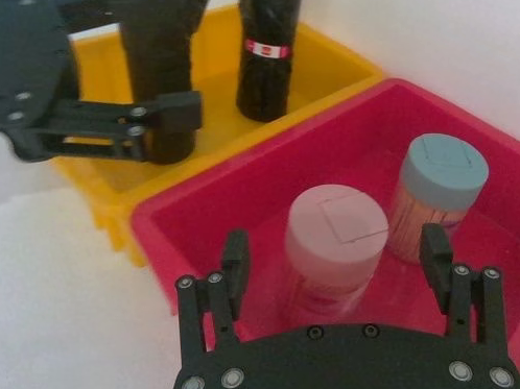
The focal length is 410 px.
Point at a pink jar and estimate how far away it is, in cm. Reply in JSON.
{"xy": [333, 218], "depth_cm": 20.1}
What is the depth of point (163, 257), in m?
0.188
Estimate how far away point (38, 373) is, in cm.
21.1
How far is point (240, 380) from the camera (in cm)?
9.8
